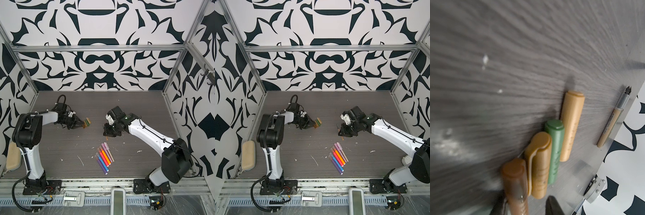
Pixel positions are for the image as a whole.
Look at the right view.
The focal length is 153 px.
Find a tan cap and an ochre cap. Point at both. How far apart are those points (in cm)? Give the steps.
Tan cap: at (571, 125), depth ≈ 10.4 cm
Ochre cap: at (539, 165), depth ≈ 8.8 cm
Offset in the image plane ≈ 3.1 cm
Depth offset = 10.4 - 8.8 = 1.6 cm
Distance = sqrt(offset in the image plane^2 + depth offset^2) = sqrt(3.1^2 + 1.6^2) = 3.5 cm
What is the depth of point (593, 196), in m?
0.606
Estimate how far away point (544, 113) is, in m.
0.092
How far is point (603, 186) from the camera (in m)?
0.612
